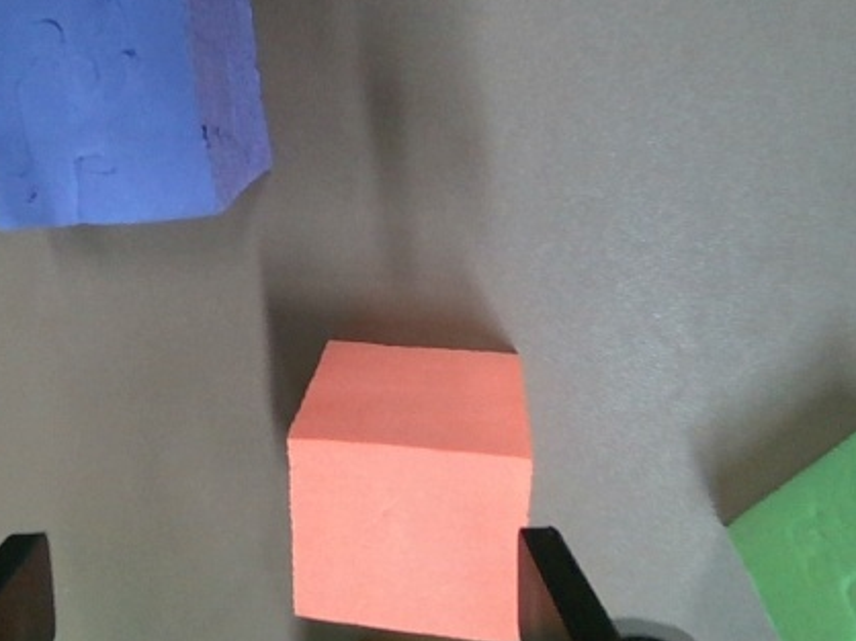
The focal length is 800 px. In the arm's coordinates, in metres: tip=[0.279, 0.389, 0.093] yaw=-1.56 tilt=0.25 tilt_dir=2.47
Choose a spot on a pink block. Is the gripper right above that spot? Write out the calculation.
Pink block: pixel (408, 437)
Where the gripper would land: (324, 423)
Error right in the image ≈ 0.022 m
Error up in the image ≈ -0.001 m
Image right, in the arm's axes = (cos(yaw), sin(yaw)) = (cos(-1.56), sin(-1.56)) = (0.011, -1.000)
Image up, in the arm's axes = (-sin(yaw), cos(yaw)) = (1.000, 0.011)
Move = error right × image right + error up × image up = 0.022 × (0.011, -1.000) + (-0.001) × (1.000, 0.011) = (-0.001, -0.022) m
New position = tip + move = (0.279, 0.389) + (-0.001, -0.022) = (0.278, 0.367) m
Distance to move = √((-0.001)² + (-0.022)²) = 0.022 m
Lined up (within 0.02 m)? 0.022 ≥ 0.02, so no
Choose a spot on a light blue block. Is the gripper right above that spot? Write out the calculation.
Light blue block: pixel (103, 78)
Where the gripper would land: (324, 423)
Error right in the image ≈ -0.048 m
Error up in the image ≈ 0.090 m
Image right, in the arm's axes = (cos(yaw), sin(yaw)) = (cos(-1.56), sin(-1.56)) = (0.011, -1.000)
Image up, in the arm's axes = (-sin(yaw), cos(yaw)) = (1.000, 0.011)
Move = error right × image right + error up × image up = -0.048 × (0.011, -1.000) + 0.090 × (1.000, 0.011) = (0.089, 0.049) m
New position = tip + move = (0.279, 0.389) + (0.089, 0.049) = (0.368, 0.438) m
Distance to move = √(0.089² + 0.049²) = 0.102 m
Lined up (within 0.02 m)? 0.102 ≥ 0.02, so no
